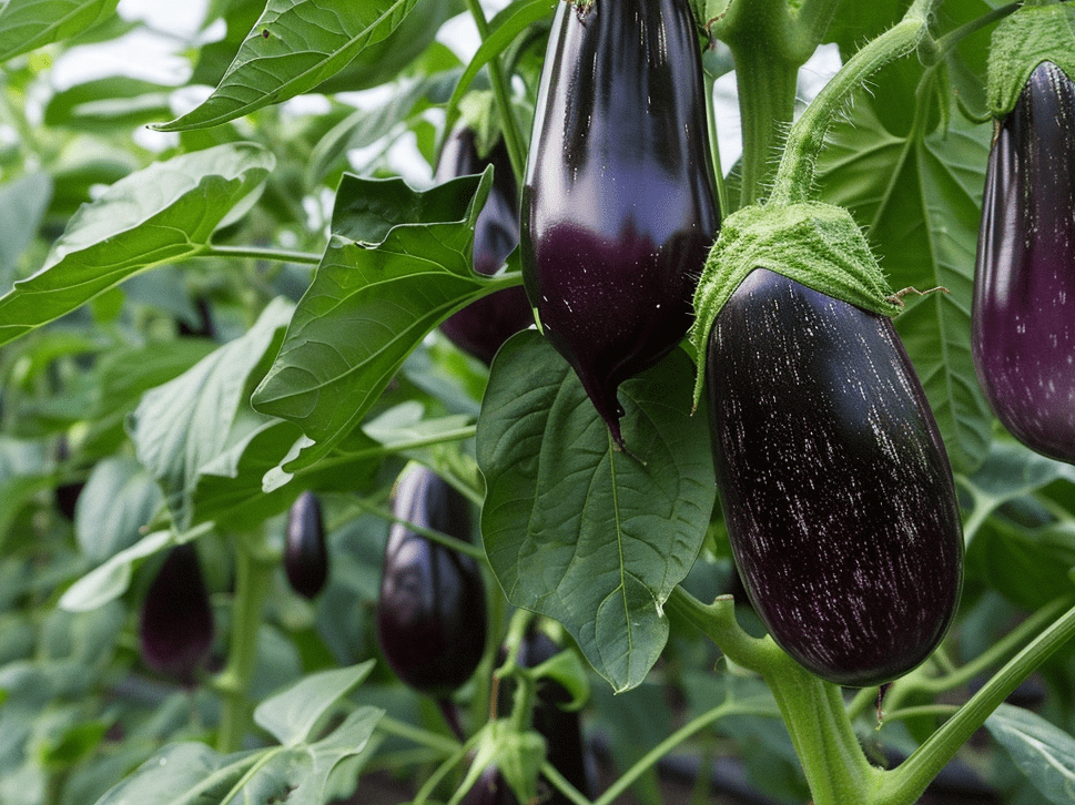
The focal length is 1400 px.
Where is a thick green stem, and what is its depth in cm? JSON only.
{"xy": [1015, 674], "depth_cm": 52.1}
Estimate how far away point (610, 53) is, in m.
0.472
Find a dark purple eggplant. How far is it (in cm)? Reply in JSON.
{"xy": [619, 185], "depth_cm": 44.8}
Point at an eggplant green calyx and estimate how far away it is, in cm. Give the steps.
Location: (793, 256)
Endpoints: (697, 286), (869, 245)
Size in the image = √((869 - 697)² + (286 - 245)²) = 177 px
True size ≈ 5.6 cm
Distance from the camera = focal length · true size / size in the image = 1400 · 5.6 / 177 = 44.3 cm
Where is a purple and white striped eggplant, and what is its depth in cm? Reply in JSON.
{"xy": [1064, 275], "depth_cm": 45.9}
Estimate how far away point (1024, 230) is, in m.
0.469
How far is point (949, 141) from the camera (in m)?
0.635
